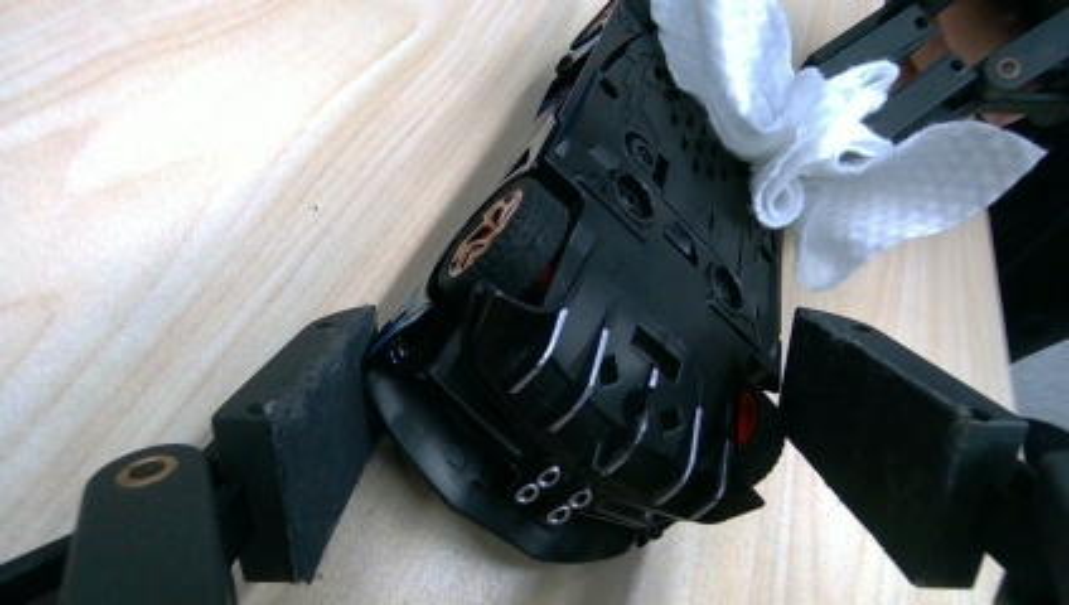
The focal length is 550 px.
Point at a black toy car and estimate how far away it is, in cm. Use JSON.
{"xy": [576, 371], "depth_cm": 7.2}
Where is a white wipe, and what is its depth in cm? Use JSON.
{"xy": [863, 195], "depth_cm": 11.7}
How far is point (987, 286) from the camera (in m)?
0.21
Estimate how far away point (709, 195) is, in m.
0.10
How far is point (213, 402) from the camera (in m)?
0.10
